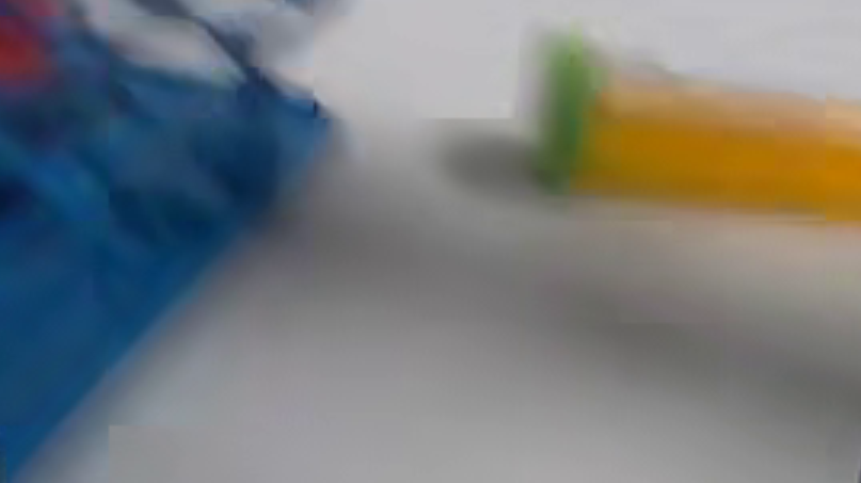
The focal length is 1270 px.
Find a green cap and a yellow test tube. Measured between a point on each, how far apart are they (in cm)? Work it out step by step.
Green cap: pixel (574, 71), depth ≈ 29.9 cm
Yellow test tube: pixel (622, 132), depth ≈ 30.0 cm
Difference in the image plane ≈ 1.8 cm
Depth difference = 30.0 - 29.9 = 0.1 cm
Total distance = √(difference in the image plane² + depth difference²) = √(1.8² + 0.1²) = 1.8 cm
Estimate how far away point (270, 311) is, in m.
0.262
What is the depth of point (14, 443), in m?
0.210
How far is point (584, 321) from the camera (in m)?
0.265
